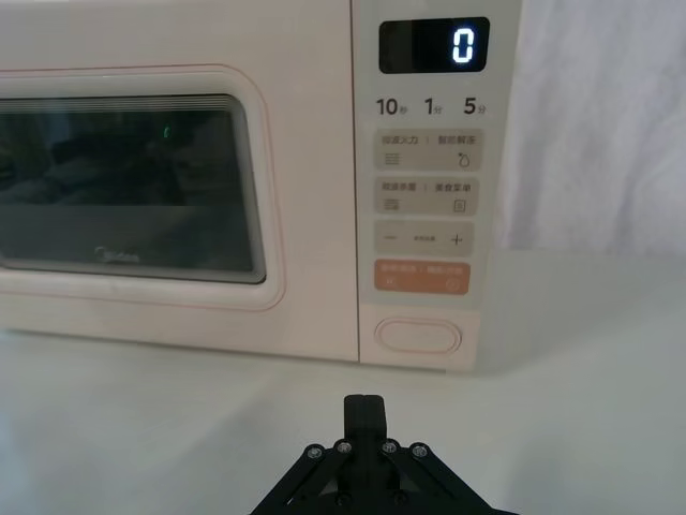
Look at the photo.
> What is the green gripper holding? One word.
Nothing; the gripper is black.
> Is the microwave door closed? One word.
Yes
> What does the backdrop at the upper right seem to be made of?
It seems to be made of fabric.
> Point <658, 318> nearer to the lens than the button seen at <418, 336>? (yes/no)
no
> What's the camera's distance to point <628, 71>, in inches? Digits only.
18.2
